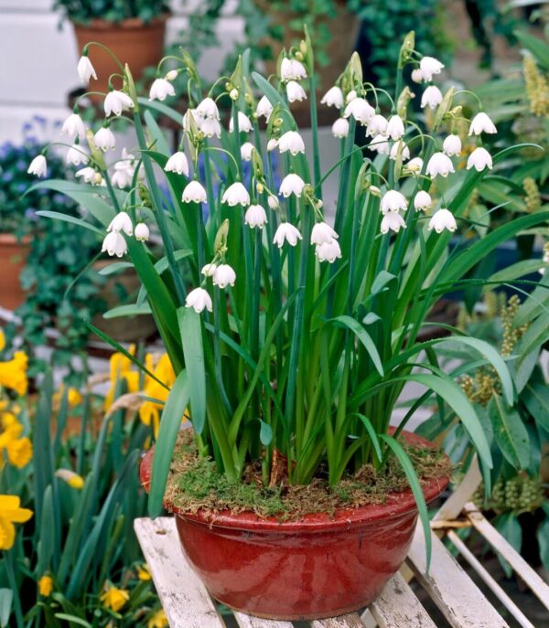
Prompt: Report the depth value at the rim of red pot.
Response: 1.64 m

Prompt: What's the camera depth reading for the green strap-shaped leaf located at column 166, row 441?
Response: 1.50 m

Prompt: How far is the green strap-shaped leaf located at column 166, row 441 away from the rim of red pot located at column 312, row 518?
Response: 0.22 m

